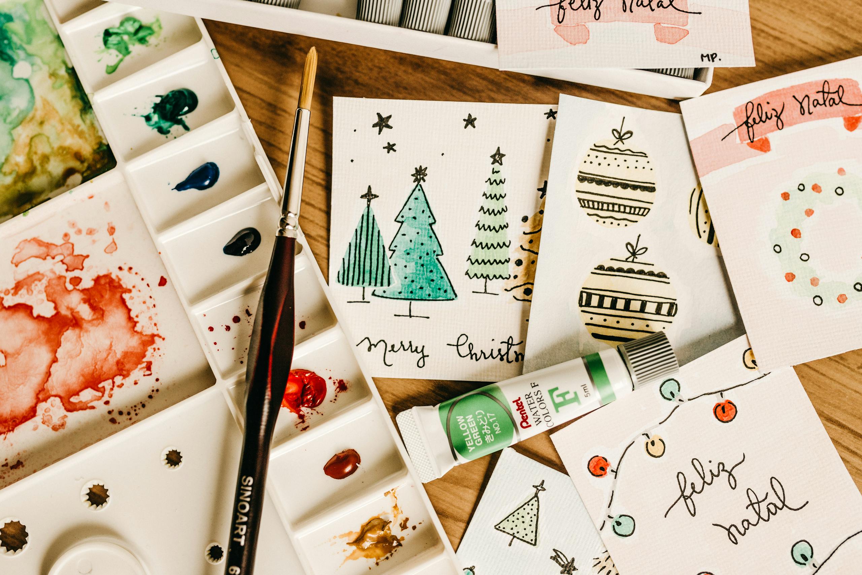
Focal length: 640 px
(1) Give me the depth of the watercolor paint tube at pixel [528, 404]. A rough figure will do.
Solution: about 16 centimetres
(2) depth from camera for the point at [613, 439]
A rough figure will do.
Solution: about 17 centimetres
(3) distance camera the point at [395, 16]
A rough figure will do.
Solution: about 15 centimetres
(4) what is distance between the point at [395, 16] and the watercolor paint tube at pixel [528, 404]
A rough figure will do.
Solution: about 10 centimetres
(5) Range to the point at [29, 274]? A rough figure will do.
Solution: about 16 centimetres
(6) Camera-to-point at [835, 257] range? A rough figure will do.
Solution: about 17 centimetres
